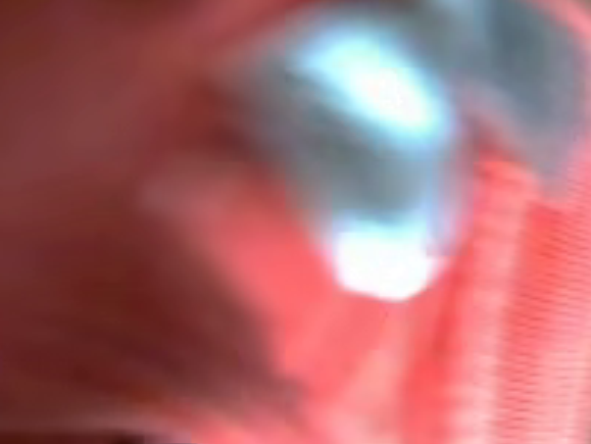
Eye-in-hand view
how far behind pixel [30, 130], depth-wise, is pixel [401, 201] in cm? Roughly is fine. Digits only.
3
From where this photo was taken, how far away is pixel [433, 107] in cm? Roughly is fine. Digits only.
18
Pixel [377, 277] and pixel [557, 342]: which is further from the camera?
pixel [557, 342]
How long would a straight line from pixel [557, 342] to pixel [433, 107] be in cm? Roughly is fine. Digits only.
7
What is the distance between the camera and pixel [489, 10] in cm? Roughly is fine. Digits only.
18
Does pixel [183, 357] sit beyond the 40 cm mark from the camera? Write 1 for yes and 0 for no.
0
